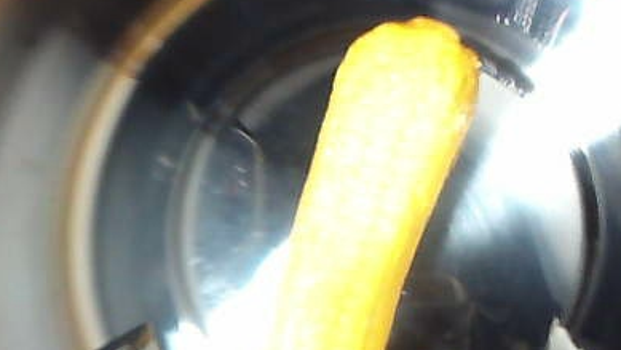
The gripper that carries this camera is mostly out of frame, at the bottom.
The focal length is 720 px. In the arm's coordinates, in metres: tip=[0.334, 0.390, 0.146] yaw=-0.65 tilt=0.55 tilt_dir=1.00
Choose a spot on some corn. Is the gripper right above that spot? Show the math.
Corn: pixel (364, 245)
Going straight down, the gripper lands at: (359, 340)
Gap right in the image ≈ 0.001 m
Gap up in the image ≈ 0.023 m
Image right, in the arm's axes = (cos(yaw), sin(yaw)) = (cos(-0.65), sin(-0.65)) = (0.796, -0.605)
Image up, in the arm's axes = (-sin(yaw), cos(yaw)) = (0.605, 0.796)
Move = gap right × image right + gap up × image up = 0.001 × (0.796, -0.605) + 0.023 × (0.605, 0.796) = (0.015, 0.018) m
Target = tip + move = (0.334, 0.390) + (0.015, 0.018) = (0.349, 0.408) m
Length of the move = √(0.015² + 0.018²) = 0.023 m
Lined up (within 0.02 m)? 0.023 ≥ 0.02, so no
